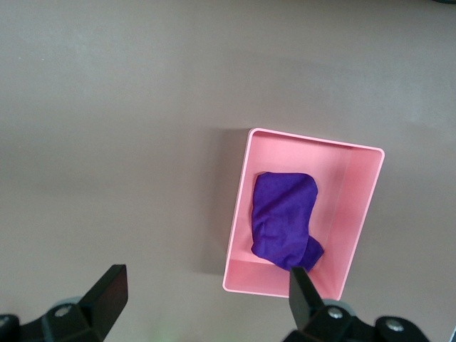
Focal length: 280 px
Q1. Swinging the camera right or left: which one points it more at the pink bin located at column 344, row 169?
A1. right

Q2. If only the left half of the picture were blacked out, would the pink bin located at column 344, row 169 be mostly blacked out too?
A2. no

